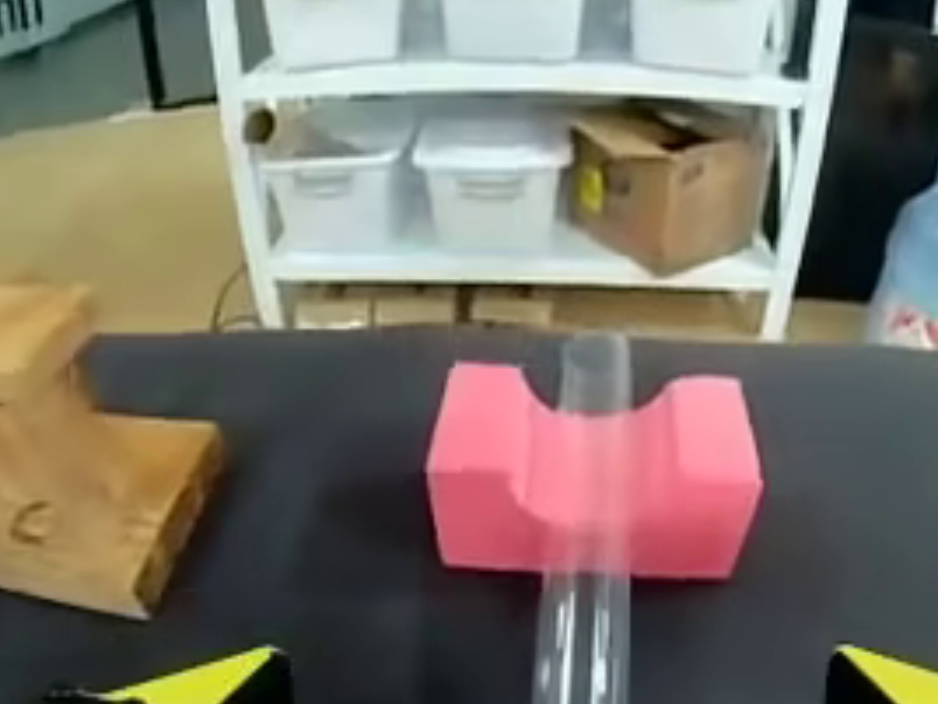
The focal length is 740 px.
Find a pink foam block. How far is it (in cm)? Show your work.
Position in the image: (509, 492)
Edges: (428, 464), (760, 484)
Span in pixels = √((760 - 428)² + (484 - 464)²) = 333 px
Real span ≈ 8.0 cm
Distance = focal length × real span / span in pixels = 740 × 8.0 / 333 = 17.8 cm
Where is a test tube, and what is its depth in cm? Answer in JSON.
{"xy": [596, 649], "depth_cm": 14.9}
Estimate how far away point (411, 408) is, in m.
0.25
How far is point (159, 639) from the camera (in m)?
0.17
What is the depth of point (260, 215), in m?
1.42
